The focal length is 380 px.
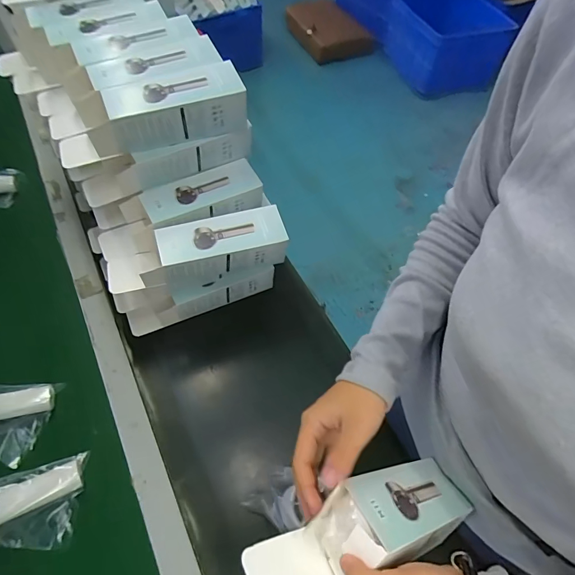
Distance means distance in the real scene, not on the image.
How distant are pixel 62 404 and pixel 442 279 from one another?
0.517m

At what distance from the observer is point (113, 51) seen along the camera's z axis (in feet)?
1.644

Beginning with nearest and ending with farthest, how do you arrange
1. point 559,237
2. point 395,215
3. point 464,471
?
point 559,237, point 464,471, point 395,215

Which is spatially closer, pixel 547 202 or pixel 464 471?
pixel 547 202

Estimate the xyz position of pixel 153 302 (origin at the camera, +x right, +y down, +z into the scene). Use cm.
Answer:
(-19.9, 2.2, 56.6)

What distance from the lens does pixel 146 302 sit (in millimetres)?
558

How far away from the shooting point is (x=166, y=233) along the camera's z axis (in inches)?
19.00

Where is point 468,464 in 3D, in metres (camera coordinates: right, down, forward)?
(0.164, 0.161, 0.345)

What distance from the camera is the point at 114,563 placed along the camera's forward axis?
18.48 inches

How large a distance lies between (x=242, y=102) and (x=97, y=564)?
23.34 inches

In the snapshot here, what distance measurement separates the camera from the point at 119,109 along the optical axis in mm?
429

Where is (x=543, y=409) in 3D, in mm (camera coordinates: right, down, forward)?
(132, 63, 196)

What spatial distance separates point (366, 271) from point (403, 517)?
4.650ft

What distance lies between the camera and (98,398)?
0.532 meters

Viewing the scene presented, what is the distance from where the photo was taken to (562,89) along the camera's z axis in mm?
185

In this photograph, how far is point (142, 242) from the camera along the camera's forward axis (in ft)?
1.751

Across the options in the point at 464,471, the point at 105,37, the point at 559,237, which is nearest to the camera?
the point at 559,237

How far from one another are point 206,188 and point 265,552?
1.395ft

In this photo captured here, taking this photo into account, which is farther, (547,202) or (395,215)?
(395,215)

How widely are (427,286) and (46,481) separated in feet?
1.604

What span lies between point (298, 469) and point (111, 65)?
516mm

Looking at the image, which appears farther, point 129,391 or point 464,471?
point 129,391

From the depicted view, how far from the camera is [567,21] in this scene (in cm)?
18.0
